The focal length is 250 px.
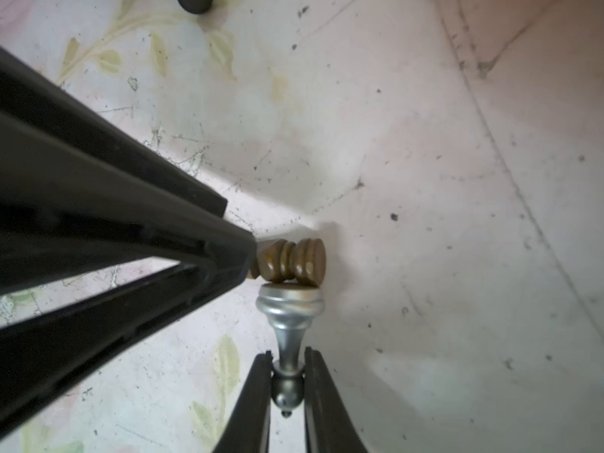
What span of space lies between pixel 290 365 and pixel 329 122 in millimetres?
85

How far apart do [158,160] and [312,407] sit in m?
0.076

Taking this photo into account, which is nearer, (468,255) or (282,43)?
(468,255)

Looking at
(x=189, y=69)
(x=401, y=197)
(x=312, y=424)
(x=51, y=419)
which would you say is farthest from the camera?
(x=51, y=419)

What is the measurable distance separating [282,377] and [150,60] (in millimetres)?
163

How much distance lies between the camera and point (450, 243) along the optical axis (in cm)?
8.9

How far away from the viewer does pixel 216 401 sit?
0.399ft

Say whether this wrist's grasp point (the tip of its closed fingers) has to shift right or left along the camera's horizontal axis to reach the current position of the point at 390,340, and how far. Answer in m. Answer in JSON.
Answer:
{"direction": "right", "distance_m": 0.038}

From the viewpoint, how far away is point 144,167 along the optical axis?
0.065 metres

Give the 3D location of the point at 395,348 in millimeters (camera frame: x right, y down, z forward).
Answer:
(33, 41, 95)

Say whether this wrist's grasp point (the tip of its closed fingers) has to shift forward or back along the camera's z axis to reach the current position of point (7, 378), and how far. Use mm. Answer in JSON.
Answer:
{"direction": "back", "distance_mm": 55}

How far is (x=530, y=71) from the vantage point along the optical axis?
3.22 inches

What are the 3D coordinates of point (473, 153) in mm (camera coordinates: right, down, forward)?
(56, -22, 87)

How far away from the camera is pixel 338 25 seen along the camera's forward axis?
0.330 feet

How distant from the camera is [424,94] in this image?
0.091 metres

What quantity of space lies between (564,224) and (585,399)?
0.153ft

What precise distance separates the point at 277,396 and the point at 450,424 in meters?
0.059

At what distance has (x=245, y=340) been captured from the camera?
0.116 m

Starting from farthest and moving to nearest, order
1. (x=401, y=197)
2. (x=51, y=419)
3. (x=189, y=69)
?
1. (x=51, y=419)
2. (x=189, y=69)
3. (x=401, y=197)

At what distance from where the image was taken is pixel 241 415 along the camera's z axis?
64 mm

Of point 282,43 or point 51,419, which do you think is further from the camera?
point 51,419

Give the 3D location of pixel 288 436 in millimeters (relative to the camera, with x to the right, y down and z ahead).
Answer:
(-6, 83, 110)

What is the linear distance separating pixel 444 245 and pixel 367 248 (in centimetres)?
2.5

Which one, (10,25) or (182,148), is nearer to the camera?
(182,148)

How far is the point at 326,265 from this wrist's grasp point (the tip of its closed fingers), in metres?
0.038

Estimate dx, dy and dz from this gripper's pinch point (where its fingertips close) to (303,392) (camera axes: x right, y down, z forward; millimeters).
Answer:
(7, 4, -8)

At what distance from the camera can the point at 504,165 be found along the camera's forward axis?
84mm
